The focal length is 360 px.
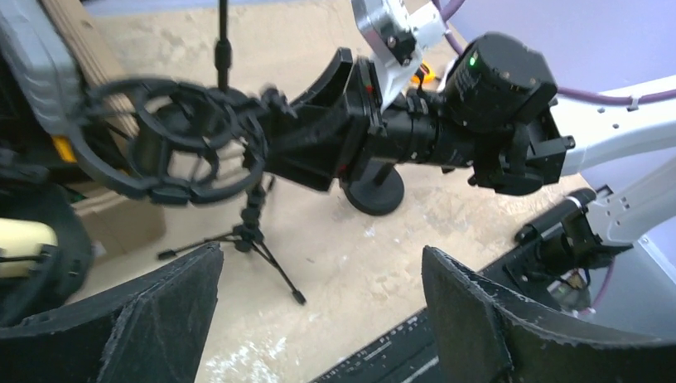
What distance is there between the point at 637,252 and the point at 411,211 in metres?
0.510

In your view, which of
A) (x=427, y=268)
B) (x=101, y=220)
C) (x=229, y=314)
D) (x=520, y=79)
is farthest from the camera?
(x=229, y=314)

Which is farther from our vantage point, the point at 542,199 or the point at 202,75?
the point at 542,199

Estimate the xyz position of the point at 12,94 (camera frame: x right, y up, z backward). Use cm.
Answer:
(-40.3, 12.0, -44.1)

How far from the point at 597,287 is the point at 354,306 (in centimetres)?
48.1

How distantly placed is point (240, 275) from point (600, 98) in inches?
17.77

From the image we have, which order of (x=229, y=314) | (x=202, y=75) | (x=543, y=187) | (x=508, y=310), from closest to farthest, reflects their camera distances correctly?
(x=508, y=310)
(x=229, y=314)
(x=202, y=75)
(x=543, y=187)

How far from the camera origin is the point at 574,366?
5.2 centimetres

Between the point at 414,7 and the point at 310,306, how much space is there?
0.824 meters

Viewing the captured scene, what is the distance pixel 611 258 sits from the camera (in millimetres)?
532

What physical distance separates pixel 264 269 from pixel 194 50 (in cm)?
43.2

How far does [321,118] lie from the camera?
0.916 ft

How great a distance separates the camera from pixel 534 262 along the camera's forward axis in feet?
2.015

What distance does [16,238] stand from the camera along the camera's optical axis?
188 millimetres

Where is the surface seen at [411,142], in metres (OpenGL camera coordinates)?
(0.061, 0.041, -0.294)

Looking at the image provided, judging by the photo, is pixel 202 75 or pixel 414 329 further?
pixel 202 75

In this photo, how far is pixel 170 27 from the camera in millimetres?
668

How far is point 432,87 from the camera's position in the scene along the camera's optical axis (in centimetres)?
79.3

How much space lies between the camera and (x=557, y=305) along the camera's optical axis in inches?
23.31

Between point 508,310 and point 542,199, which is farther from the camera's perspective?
point 542,199

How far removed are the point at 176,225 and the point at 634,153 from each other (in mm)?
536

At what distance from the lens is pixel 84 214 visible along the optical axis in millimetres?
308

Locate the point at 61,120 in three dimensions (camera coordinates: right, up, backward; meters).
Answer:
(-0.343, 0.088, -0.440)
